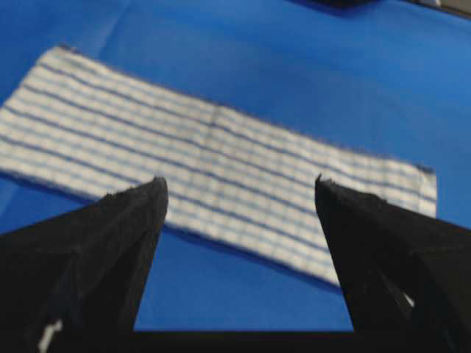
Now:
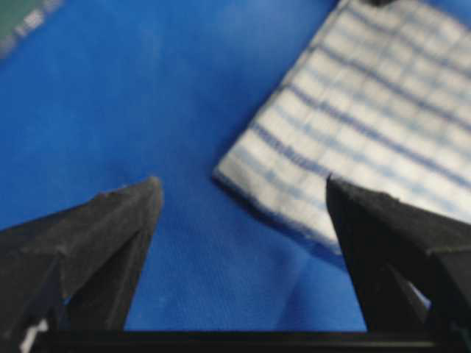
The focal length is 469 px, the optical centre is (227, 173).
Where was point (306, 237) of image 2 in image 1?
[14, 175]
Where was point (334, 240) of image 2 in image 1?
[28, 173]
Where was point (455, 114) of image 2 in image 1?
[101, 110]
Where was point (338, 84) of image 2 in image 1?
[34, 104]
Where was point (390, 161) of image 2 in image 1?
[63, 135]
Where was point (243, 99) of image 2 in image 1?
out of view
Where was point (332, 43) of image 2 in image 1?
[31, 84]
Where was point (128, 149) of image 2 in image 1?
out of view
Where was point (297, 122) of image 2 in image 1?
[9, 123]
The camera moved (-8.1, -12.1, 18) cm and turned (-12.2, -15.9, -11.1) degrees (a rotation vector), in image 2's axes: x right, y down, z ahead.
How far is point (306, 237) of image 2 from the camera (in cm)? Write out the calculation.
In image 1: (14, 175)
Lens distortion: small
With the camera's turn undone = (14, 175) rotated by (12.2, 15.9, 11.1) degrees = (165, 50)
Parallax in y = 50 − 237 = -187 px
Pixels from centre = 50 − 173 = -123 px
Depth = (focal length × move down − pixels from centre × move ahead) / parallax = (469 × (-12.1) − (-123) × 18) / (-187) = (-5674.9 − (-2214)) / (-187) = -3460.9 / (-187) = 18.5 cm
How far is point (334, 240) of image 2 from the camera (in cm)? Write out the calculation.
In image 1: (28, 173)
Lens distortion: small
With the camera's turn undone = (28, 173) rotated by (12.2, 15.9, 11.1) degrees = (178, 50)
Parallax in y = 50 − 240 = -190 px
Pixels from centre = 50 − 173 = -123 px
Depth = (focal length × move down − pixels from centre × move ahead) / parallax = (469 × (-12.1) − (-123) × 18) / (-190) = (-5674.9 − (-2214)) / (-190) = -3460.9 / (-190) = 18.2 cm
